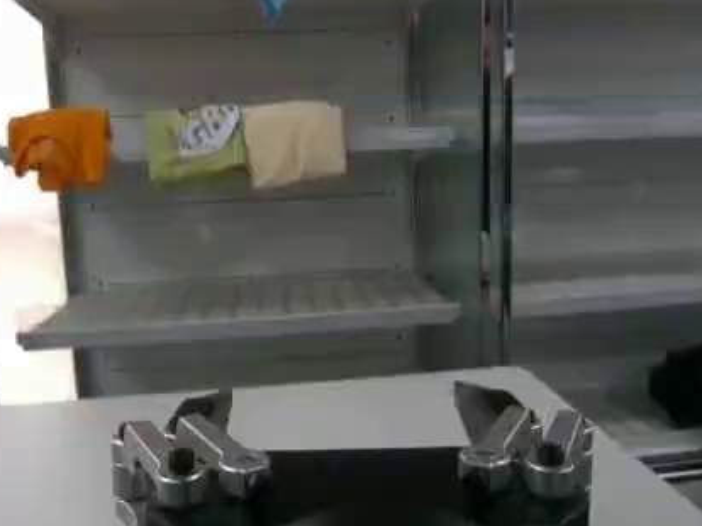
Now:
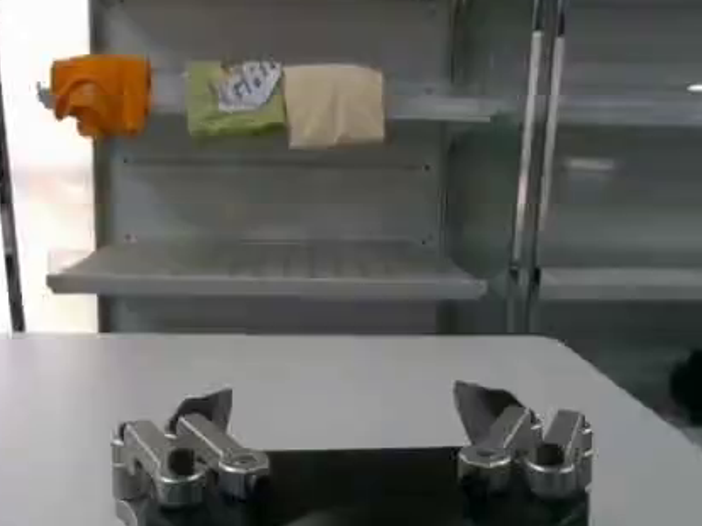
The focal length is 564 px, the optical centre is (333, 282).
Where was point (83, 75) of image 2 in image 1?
[41, 132]
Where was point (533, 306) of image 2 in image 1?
[506, 325]
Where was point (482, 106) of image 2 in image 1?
[440, 133]
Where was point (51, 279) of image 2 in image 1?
[22, 336]
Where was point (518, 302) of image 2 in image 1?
[491, 323]
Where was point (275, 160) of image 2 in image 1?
[241, 198]
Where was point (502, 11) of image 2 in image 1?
[452, 39]
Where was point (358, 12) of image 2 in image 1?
[314, 47]
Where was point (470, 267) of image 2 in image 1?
[444, 290]
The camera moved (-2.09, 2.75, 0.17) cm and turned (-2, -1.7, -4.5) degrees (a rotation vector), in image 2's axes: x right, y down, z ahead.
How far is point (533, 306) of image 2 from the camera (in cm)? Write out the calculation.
Same point in image 1: (506, 325)
Lens distortion: small
Corrected for the turn = (506, 325) rotated by (2, 1.7, 4.5) degrees = (521, 320)
Disparity in y = 320 - 306 = 14 px
Pixels from centre = 320 - 282 = 38 px
Depth = (focal length × move down - pixels from centre × move ahead) / disparity = (564 × 2.75 - 38 × 0.17) / 14 = (1551 - 6.46) / 14 = 1544.54 / 14 = 110.3 cm
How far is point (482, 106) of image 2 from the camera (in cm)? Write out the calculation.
Same point in image 1: (440, 133)
Lens distortion: small
Corrected for the turn = (440, 133) rotated by (2, 1.7, 4.5) degrees = (471, 120)
Disparity in y = 120 - 106 = 14 px
Pixels from centre = 120 - 282 = -162 px
Depth = (focal length × move down - pixels from centre × move ahead) / disparity = (564 × 2.75 - (-162) × 0.17) / 14 = (1551 - (-27.54)) / 14 = 1578.54 / 14 = 112.8 cm
